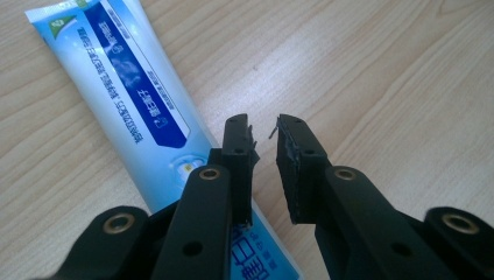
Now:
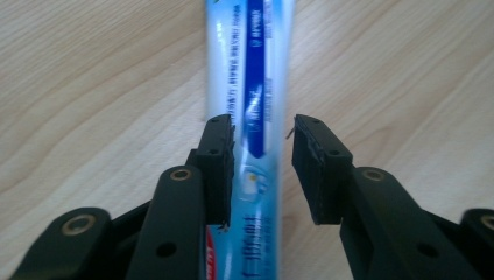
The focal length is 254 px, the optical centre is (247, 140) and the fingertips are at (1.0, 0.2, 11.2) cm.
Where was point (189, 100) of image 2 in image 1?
[68, 131]
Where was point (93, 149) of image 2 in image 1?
out of view
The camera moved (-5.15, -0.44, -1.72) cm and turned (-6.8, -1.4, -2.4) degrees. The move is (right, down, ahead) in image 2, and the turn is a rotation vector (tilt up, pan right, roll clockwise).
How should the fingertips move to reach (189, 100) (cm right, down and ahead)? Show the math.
Match in image 1: (68, 131)
Lens distortion: small
Without the rotation = (68, 131) rotated by (6.8, 1.4, 2.4) degrees = (76, 94)
Shift in x = 76 - 189 = -113 px
Pixels from centre = 76 - 247 = -171 px
Depth = (focal length × move right - pixels from centre × move ahead) / shift = (254 × (-5.15) - (-171) × (-1.72)) / (-113) = (-1308.1 - 294.12) / (-113) = -1602.22 / (-113) = 14.2 cm
Right of the camera = (x - centre x) × depth / focal length = (189 - 247) × 14.2 / 254 = -3.2 cm
Down from the camera = (y - centre y) × depth / focal length = (100 - 140) × 14.2 / 254 = -2.2 cm
Offset = (right, down, depth) - fingertips = (-3.2, -2.2, 14.2) - (1.0, 0.2, 11.2) = (-4.2, -2.4, 3.0) cm
Between the fingers? no
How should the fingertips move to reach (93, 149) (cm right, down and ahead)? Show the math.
Match in image 1: out of view, so can't triangulate
Estimated depth ≈ 14.1 cm
Right of the camera = (x - centre x) × depth / focal length = (93 - 247) × 14.1 / 254 = -8.5 cm
Down from the camera = (y - centre y) × depth / focal length = (149 - 140) × 14.1 / 254 = 0.5 cm
Offset = (right, down, depth) - fingertips = (-8.5, 0.5, 14.1) - (1.0, 0.2, 11.2) = (-9.5, 0.3, 2.9) cm
Between the fingers? no
